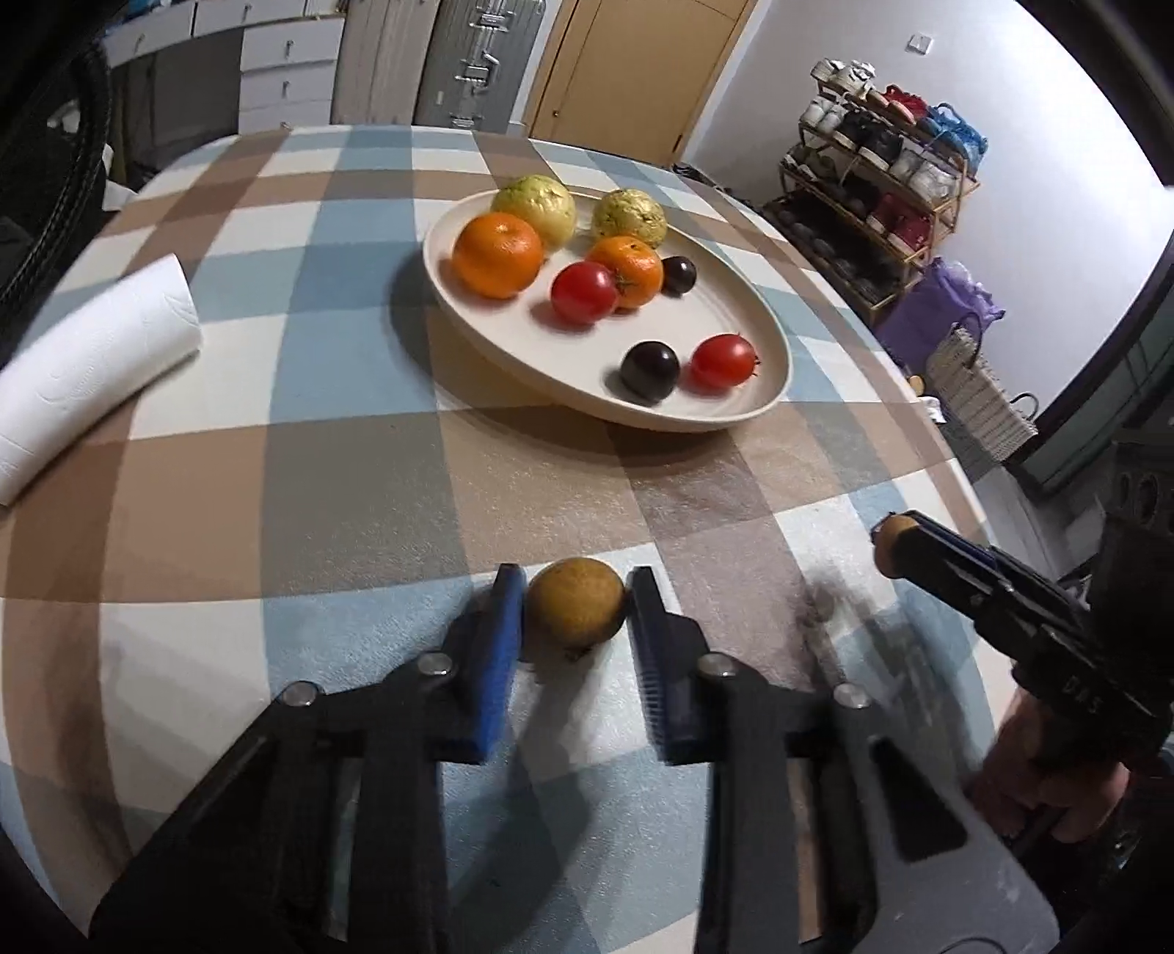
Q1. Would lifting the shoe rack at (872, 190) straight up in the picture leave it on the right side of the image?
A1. Yes

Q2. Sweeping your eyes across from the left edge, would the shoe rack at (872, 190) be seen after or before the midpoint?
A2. After

